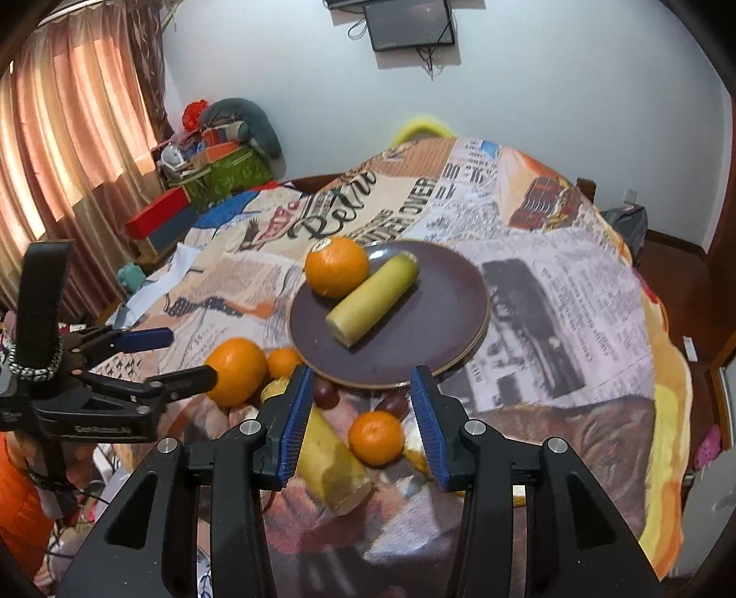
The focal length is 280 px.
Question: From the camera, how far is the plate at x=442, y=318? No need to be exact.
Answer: 25cm.

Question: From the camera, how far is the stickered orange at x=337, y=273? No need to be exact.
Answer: 27cm.

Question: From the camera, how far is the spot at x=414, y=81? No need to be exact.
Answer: 107cm.

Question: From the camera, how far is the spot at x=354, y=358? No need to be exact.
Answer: 24cm.

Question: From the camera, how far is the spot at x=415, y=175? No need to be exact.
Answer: 54cm.

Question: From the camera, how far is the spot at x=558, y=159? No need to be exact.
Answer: 108cm.

